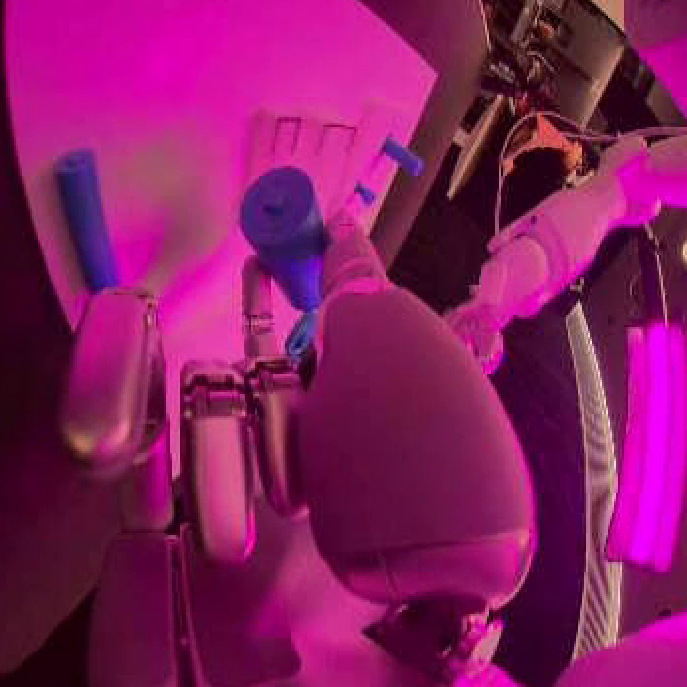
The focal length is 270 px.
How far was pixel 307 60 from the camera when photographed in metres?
0.116

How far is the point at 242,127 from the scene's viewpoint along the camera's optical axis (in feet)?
0.368

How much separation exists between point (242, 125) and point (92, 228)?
84 mm

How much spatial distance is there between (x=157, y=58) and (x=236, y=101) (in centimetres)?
4.5

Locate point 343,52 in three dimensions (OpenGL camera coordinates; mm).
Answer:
(4, 149, -132)

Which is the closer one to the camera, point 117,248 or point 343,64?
point 117,248

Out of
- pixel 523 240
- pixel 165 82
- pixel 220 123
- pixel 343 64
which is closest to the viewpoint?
pixel 165 82

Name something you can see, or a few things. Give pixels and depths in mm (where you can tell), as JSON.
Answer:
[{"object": "board", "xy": [165, 36]}, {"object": "blue rod", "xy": [86, 216], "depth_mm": 58}]

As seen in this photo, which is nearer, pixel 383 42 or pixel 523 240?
pixel 383 42

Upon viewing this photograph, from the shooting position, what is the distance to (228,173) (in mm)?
123

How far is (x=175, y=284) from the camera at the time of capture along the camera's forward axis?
0.436 feet

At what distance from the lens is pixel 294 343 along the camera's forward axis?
35.2cm

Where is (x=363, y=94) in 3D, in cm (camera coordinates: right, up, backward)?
(1.9, 15.7, -17.6)

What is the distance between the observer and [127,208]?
84 millimetres

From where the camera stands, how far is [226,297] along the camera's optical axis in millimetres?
185

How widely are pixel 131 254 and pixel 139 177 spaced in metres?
0.031

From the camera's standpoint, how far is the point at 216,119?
9.7 cm

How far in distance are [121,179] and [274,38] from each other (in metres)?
0.088
